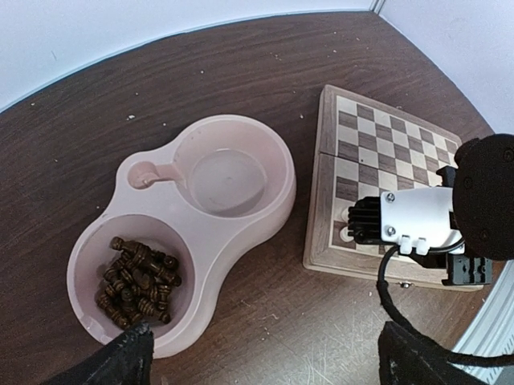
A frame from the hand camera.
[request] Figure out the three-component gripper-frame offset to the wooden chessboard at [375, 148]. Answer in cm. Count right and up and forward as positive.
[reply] (15.4, 0.6, 29.5)
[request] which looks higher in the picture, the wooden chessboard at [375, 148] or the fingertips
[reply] the wooden chessboard at [375, 148]
